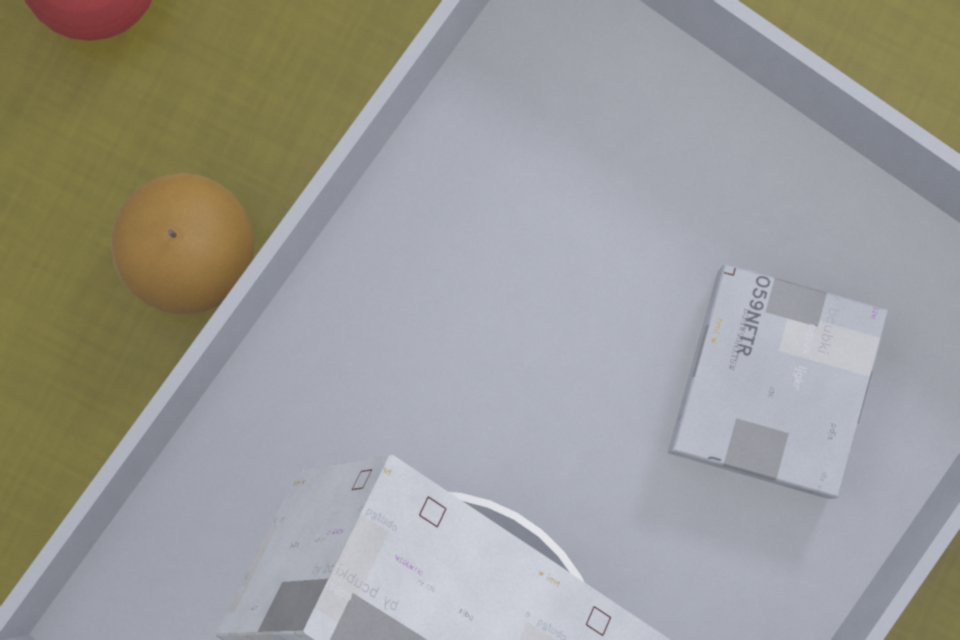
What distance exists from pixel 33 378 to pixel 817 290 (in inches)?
13.72

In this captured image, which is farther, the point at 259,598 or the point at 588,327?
the point at 588,327

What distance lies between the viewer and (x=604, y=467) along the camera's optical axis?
0.96 metres

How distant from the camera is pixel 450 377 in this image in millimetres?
961

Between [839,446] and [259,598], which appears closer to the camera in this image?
[259,598]

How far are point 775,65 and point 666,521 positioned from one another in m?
0.20

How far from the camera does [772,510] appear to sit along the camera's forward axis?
37.60 inches

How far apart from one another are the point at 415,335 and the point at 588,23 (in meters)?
0.16

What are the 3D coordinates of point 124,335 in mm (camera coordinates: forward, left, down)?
(965, 159, 7)

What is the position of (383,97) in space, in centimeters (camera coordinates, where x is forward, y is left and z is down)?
(90.0, 4.0, -9.3)

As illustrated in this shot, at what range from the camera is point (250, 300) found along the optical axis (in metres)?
0.91

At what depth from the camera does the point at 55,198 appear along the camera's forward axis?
3.187 ft

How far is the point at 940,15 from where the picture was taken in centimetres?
98.1

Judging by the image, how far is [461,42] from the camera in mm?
976

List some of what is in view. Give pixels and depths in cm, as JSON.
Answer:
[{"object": "box", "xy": [778, 381], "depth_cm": 93.2}]

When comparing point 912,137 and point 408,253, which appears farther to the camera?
point 408,253

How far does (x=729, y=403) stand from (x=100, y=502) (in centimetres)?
27.0

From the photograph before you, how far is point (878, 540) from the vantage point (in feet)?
3.13
